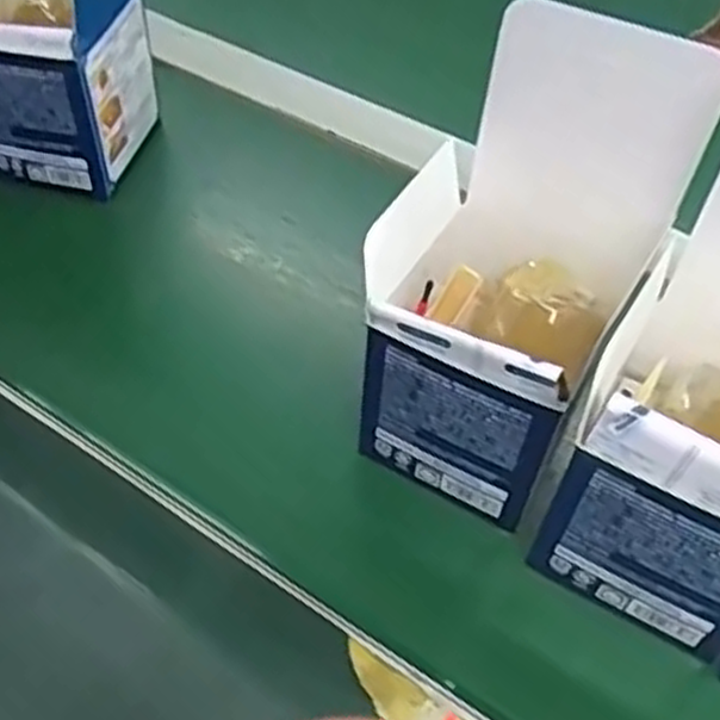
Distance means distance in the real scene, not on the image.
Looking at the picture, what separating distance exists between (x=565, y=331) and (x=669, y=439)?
0.074 m

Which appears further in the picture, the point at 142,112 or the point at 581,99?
the point at 142,112

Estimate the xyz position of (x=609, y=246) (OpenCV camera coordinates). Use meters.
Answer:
(0.093, -0.042, 0.359)

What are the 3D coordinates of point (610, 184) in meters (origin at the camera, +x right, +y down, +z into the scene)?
(0.090, -0.063, 0.349)

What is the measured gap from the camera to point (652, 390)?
0.367 metres

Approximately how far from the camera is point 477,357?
0.339 metres

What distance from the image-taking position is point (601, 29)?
12.75 inches

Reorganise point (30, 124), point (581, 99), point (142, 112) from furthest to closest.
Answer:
point (142, 112)
point (30, 124)
point (581, 99)

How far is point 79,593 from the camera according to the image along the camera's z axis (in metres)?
0.374

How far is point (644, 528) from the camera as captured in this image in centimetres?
33.6

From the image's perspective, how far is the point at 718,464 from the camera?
306mm

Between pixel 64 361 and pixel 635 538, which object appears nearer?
pixel 635 538

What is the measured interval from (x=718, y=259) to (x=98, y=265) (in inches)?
14.74

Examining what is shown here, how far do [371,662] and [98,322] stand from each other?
0.323 m

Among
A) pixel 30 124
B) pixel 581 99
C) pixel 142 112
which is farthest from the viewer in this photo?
pixel 142 112

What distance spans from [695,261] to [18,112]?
0.361 meters

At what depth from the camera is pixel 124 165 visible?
54.9cm

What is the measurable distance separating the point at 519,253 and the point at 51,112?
27.6 cm

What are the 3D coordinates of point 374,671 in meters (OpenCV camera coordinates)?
(0.006, 0.126, 0.358)

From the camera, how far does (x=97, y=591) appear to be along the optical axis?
37.4cm

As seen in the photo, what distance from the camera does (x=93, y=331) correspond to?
58.2cm

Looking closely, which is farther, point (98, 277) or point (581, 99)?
point (98, 277)

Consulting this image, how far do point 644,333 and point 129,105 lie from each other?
0.330 m
